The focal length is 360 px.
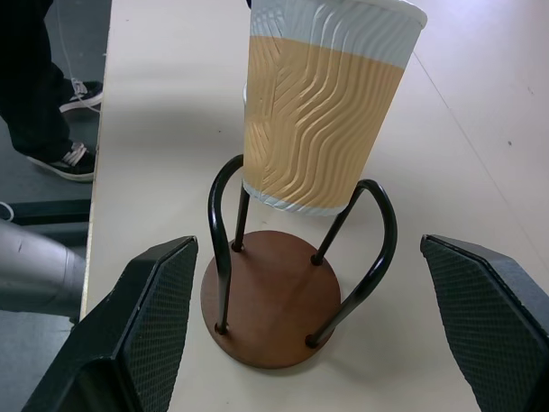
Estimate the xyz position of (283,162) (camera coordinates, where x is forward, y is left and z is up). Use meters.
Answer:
(0.154, -0.004, 0.019)

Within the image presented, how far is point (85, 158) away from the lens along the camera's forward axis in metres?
1.193

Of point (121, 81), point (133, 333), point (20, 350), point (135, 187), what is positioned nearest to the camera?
point (133, 333)

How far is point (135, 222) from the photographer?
29.0cm

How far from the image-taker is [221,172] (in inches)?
6.97

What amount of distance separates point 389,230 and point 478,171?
274mm

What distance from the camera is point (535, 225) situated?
35.9cm

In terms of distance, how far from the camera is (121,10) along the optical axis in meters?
0.433

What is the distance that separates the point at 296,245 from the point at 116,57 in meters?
0.290

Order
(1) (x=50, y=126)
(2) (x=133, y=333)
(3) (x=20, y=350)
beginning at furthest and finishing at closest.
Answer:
1. (1) (x=50, y=126)
2. (3) (x=20, y=350)
3. (2) (x=133, y=333)

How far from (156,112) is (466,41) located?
476 mm

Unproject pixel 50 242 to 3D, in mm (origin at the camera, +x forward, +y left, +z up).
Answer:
(472, 301, -50)

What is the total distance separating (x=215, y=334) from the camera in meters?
0.247

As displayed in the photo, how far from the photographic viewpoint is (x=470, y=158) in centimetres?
39.8

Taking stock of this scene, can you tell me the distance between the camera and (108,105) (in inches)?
13.80

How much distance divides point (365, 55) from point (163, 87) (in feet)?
0.988

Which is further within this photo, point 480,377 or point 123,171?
point 123,171

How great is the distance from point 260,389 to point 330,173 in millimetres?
165

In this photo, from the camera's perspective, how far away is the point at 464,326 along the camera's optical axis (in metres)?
0.081

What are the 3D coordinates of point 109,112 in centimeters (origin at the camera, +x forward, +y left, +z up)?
(34.6, 16.1, 9.2)

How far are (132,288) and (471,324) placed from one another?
2.88 inches

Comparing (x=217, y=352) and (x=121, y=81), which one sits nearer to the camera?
(x=217, y=352)

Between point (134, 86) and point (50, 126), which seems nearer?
point (134, 86)
